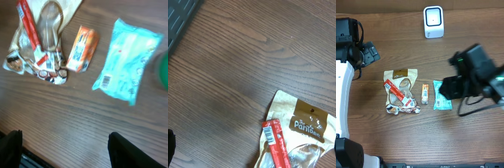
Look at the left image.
**Question:** would 10 inches of forward travel leave the gripper short of the orange pack at (82,49)
Answer yes or no.
**Answer:** No

**Question:** Looking at the image, how far left or right of the fingertips is the bag at (42,38)? I need it in inches. Leave out the unit. Use signs: + is right.
**Answer:** -2.0

**Question:** Is the fingertip distance to the teal packet at (128,60) shorter than 10 inches? Answer yes or no.
**Answer:** Yes

**Question:** Give the two-axis move, ignoring depth, that centers the gripper on the orange pack at (82,49). I need it in inches. Leave out the unit. Count right and down as positive.
**Answer:** [1.0, -0.7]

**Question:** In the wrist camera, up or down from the end effector centerline, how far is the bag at (42,38)? I need it in inches. Leave out the unit. Positive means down.
**Answer:** -1.1

**Question:** What is the projected distance from the fingertips to the bag at (42,38) along the approach direction? I need it in inches. Leave out the unit.
**Answer:** 9.8

